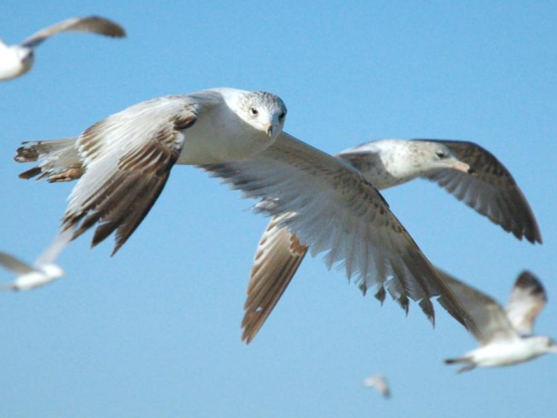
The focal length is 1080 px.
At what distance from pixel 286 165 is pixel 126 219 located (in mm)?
2917

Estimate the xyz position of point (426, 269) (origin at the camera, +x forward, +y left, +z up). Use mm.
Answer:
(7588, -1034, -422)

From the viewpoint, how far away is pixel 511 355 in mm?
14286

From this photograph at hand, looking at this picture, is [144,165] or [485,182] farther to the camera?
[485,182]

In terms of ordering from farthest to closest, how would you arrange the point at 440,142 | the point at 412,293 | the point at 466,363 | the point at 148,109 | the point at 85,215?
1. the point at 466,363
2. the point at 440,142
3. the point at 412,293
4. the point at 148,109
5. the point at 85,215

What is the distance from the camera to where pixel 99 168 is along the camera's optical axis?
5.39 m

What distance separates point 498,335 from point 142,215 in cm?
986

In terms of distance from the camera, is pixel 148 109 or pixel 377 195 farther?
pixel 377 195

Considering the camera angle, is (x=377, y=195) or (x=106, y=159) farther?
(x=377, y=195)

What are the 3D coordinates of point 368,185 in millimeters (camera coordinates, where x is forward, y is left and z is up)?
(7805, -645, 168)

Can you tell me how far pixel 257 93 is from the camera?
6.68 metres

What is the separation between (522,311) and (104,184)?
10817mm

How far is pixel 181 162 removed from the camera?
7134 mm

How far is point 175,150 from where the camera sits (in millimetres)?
5465

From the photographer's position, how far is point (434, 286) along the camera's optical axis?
7.54 meters

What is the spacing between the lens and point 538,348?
567 inches

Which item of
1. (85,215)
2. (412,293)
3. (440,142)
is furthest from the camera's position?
(440,142)

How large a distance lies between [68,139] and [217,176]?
114cm

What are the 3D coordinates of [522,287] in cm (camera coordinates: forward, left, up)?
(1536, -344, -110)

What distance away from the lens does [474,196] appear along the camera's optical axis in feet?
40.7

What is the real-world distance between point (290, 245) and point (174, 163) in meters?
3.20

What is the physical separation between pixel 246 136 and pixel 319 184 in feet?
4.41

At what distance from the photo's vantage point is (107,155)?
5.52 metres
